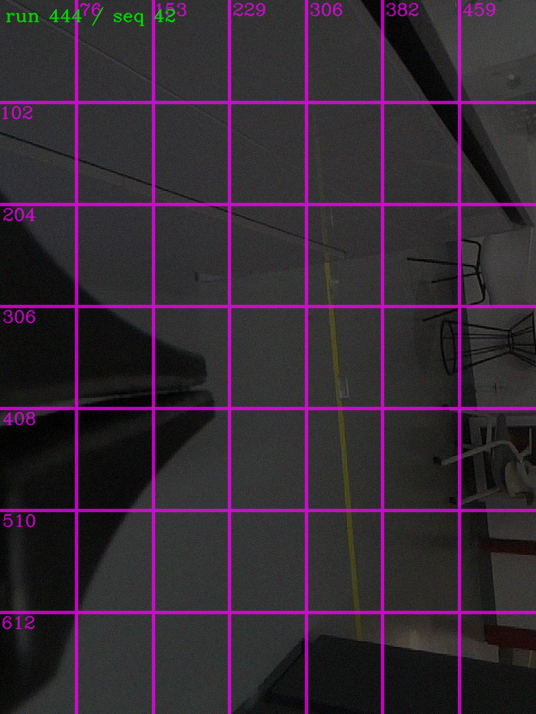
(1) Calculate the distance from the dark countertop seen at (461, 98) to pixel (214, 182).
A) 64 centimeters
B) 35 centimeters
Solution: B
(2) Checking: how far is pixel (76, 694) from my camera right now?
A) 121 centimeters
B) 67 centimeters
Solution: A
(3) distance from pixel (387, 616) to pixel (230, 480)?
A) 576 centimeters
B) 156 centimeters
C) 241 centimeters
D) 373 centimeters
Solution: B
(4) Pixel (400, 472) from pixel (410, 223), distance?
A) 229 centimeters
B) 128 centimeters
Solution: A
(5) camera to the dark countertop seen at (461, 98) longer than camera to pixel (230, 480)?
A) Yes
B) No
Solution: B
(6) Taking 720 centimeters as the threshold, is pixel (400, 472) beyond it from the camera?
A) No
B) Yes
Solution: A
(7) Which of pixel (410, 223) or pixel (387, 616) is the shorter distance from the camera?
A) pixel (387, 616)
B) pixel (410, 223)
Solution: B
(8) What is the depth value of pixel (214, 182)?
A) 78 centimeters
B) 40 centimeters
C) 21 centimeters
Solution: A
